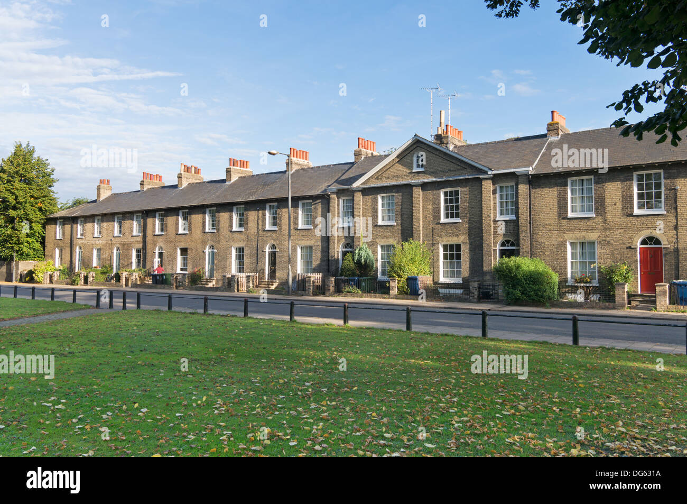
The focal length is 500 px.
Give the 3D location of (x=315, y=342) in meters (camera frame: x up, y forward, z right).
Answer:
(-2.18, 12.04, -0.66)

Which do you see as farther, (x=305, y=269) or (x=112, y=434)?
(x=305, y=269)

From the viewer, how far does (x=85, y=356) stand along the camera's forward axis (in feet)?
33.3

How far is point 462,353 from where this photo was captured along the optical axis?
10953 mm

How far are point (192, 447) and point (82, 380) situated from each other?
3881 millimetres

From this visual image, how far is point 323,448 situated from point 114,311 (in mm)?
16418

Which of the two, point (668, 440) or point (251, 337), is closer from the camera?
point (668, 440)

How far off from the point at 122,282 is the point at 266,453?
4041cm

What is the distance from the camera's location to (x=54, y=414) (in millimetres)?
6355

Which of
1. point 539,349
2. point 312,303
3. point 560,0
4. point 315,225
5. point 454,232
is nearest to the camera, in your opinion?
point 560,0

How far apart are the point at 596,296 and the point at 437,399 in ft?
64.8

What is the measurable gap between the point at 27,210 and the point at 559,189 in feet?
162

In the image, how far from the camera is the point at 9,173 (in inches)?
1970

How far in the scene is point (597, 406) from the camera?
6.90 m

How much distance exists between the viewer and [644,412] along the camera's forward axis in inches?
265

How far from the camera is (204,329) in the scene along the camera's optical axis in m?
14.3

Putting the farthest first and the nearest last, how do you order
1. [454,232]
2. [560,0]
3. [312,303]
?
1. [454,232]
2. [312,303]
3. [560,0]

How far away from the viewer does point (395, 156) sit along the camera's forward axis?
103 feet

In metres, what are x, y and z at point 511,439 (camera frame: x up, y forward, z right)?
(-2.09, 5.61, 1.87)

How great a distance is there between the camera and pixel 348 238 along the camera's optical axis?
1307 inches

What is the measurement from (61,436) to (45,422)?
63cm

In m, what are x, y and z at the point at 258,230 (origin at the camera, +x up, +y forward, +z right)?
(1.56, 37.19, -6.27)

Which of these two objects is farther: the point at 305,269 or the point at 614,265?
the point at 305,269
